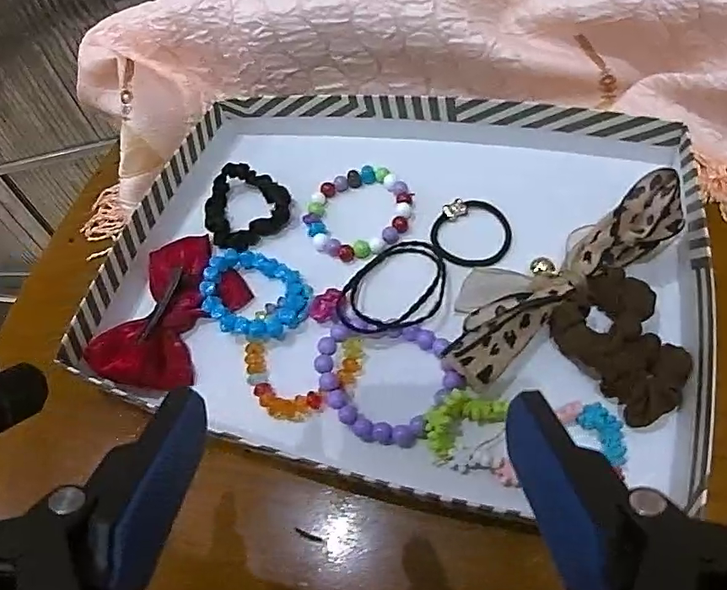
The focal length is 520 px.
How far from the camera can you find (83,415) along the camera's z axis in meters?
0.280

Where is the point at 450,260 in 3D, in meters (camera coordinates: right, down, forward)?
(0.047, -0.019, 0.275)

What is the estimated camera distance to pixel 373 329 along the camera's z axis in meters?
0.251

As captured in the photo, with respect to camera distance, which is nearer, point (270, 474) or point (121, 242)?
point (270, 474)

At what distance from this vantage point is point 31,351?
322 mm

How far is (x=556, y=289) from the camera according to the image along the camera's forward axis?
0.761 ft

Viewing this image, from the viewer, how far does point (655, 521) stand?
6.8cm

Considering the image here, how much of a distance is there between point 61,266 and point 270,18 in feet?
0.825

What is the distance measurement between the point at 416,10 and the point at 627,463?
0.909 feet

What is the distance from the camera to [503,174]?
30.1 cm

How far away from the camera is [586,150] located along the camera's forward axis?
0.955ft

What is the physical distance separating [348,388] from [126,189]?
0.234 meters

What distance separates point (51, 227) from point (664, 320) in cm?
139.9

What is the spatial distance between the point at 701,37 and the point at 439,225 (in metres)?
0.207

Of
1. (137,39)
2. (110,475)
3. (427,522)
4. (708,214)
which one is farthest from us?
(137,39)

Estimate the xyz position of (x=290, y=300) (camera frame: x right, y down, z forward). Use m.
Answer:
(-0.039, 0.003, 0.275)

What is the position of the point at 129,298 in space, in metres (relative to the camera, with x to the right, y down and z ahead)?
(-0.150, 0.004, 0.309)

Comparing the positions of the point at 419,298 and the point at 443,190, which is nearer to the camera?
the point at 419,298

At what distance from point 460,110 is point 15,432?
1.188 ft

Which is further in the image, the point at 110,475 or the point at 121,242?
the point at 121,242

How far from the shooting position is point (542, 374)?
0.231 metres

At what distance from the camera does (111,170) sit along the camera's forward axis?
428 mm

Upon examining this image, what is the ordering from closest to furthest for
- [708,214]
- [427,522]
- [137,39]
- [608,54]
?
[427,522], [708,214], [608,54], [137,39]
